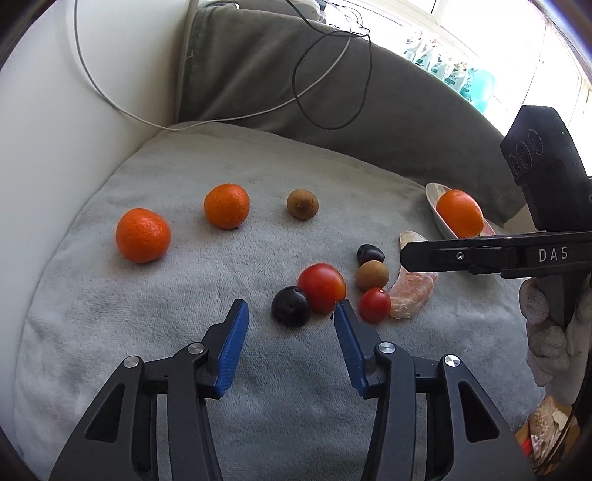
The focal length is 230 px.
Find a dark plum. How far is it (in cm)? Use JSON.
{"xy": [291, 311], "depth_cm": 12.8}
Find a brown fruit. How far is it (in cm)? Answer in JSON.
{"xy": [302, 204], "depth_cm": 19.3}
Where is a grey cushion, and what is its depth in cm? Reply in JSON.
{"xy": [185, 296], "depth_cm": 12.8}
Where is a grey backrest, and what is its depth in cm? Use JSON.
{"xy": [370, 93], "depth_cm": 27.0}
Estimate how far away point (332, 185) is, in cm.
26.0
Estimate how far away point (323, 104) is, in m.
0.292
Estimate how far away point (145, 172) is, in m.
0.192
